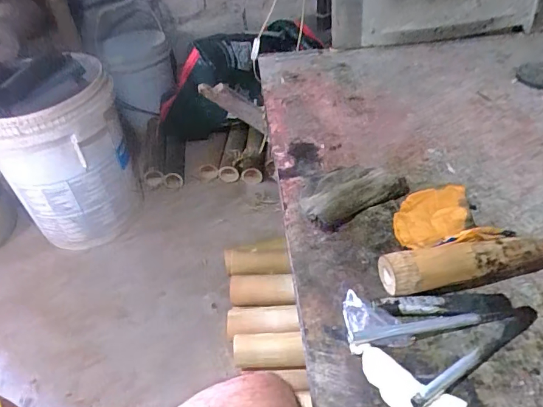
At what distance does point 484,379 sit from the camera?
45.9 cm

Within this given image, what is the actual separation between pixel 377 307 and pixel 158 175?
3.813 feet

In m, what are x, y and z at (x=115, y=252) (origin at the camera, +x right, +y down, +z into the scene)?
(-0.485, 0.152, 1.353)

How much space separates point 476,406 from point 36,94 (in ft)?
3.717

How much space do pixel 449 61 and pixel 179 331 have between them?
930 mm

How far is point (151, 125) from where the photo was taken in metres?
1.807

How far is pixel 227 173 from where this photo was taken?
1.551 metres

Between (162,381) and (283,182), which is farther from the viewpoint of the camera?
(162,381)

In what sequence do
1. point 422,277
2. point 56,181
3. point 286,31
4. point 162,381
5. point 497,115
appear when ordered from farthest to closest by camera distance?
point 286,31, point 56,181, point 162,381, point 497,115, point 422,277

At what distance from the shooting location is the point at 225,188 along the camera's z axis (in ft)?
4.957

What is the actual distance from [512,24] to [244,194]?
34.68 inches

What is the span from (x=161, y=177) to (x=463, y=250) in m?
1.172

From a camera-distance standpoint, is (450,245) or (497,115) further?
(497,115)

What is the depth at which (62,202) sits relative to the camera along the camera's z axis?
122.6cm

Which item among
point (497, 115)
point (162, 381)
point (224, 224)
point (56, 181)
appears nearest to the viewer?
point (497, 115)

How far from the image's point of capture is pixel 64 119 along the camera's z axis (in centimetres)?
105.5

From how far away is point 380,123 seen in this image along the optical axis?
83.5cm

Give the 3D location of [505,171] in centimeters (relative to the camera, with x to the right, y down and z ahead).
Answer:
(37.4, -5.1, 71.9)

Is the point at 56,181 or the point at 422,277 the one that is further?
the point at 56,181

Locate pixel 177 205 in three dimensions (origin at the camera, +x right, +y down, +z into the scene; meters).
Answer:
(-0.323, 0.006, 1.509)

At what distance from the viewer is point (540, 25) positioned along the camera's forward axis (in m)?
1.089

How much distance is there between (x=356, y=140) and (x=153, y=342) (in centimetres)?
71.9

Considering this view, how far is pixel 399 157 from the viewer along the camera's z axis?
75.4 centimetres
